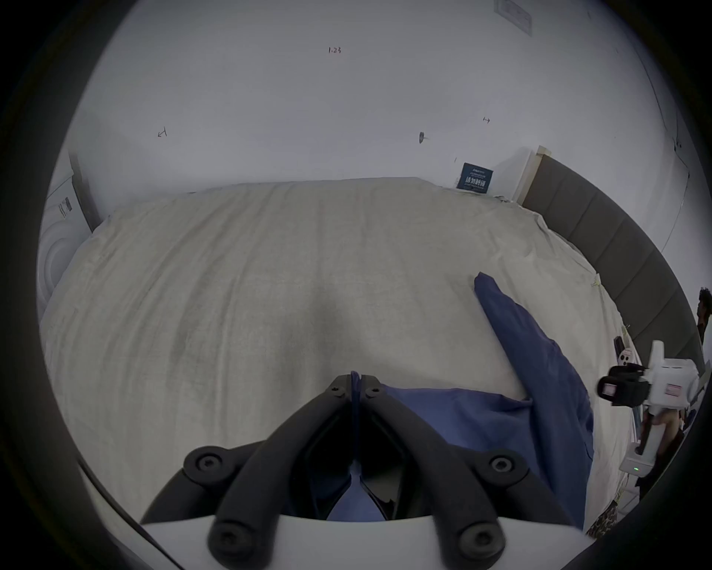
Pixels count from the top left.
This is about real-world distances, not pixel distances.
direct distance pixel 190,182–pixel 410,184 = 84 centimeters
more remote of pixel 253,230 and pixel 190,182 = pixel 190,182
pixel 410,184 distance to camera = 67 centimeters
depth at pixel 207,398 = 18 centimeters
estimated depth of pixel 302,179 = 69 centimeters
